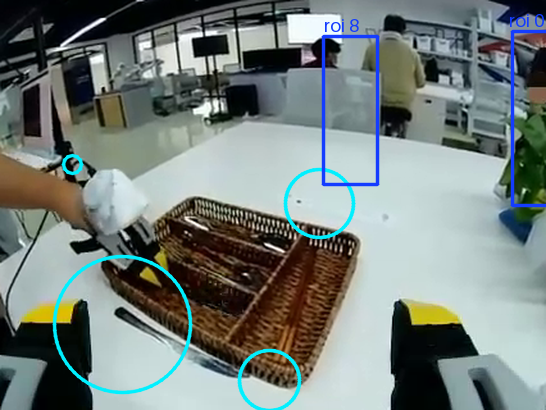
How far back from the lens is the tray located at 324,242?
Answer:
46.0 cm.
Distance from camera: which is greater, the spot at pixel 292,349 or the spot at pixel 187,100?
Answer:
The spot at pixel 187,100.
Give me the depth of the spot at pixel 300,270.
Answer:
42.9 cm.
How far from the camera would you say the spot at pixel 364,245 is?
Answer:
48.2 cm.
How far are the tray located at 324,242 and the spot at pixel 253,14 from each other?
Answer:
623.4 cm.
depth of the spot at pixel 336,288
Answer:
39.2 cm.
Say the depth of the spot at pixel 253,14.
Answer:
497.1 cm.
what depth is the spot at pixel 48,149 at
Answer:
53.0 cm.
